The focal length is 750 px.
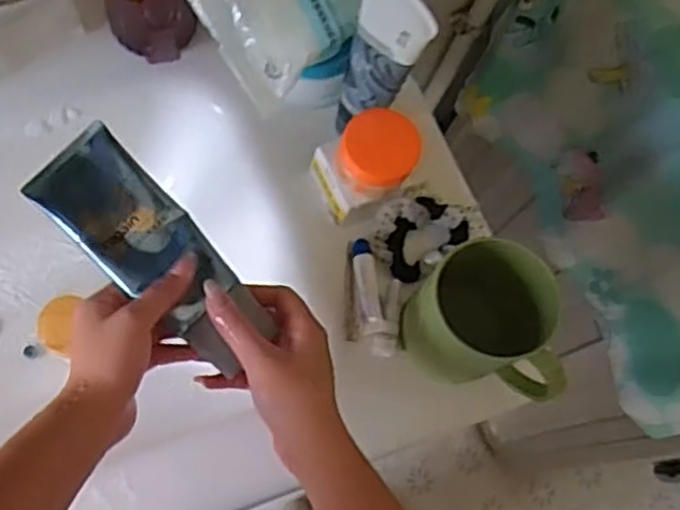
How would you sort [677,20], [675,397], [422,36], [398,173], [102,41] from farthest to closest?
[675,397]
[677,20]
[102,41]
[398,173]
[422,36]

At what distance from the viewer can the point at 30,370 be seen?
2.256 feet

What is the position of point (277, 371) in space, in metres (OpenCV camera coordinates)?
(-0.041, 0.073, 0.467)

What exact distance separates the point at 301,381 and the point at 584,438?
85.7cm

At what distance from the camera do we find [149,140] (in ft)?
2.204

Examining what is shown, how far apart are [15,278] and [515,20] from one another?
2.077 ft

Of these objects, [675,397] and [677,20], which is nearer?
[677,20]

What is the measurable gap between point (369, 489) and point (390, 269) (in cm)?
21.3

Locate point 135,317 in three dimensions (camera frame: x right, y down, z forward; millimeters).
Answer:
(-132, 40, 463)

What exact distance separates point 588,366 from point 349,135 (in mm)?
963

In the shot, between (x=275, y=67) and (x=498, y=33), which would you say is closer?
(x=275, y=67)

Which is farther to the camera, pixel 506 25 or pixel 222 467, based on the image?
pixel 506 25

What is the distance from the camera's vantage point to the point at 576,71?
906 millimetres

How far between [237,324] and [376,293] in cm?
15.4

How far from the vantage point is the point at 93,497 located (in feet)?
1.734

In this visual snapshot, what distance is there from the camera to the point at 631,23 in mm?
807

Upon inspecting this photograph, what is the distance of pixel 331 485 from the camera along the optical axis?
1.462 feet

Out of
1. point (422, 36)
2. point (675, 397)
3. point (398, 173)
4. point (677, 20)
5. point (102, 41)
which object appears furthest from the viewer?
point (675, 397)

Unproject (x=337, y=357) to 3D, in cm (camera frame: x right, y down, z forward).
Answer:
(-0.5, 8.1, 59.5)

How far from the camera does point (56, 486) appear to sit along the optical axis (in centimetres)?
39.9

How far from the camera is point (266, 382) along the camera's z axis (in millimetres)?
466

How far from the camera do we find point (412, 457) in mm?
1434

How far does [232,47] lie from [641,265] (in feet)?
1.810
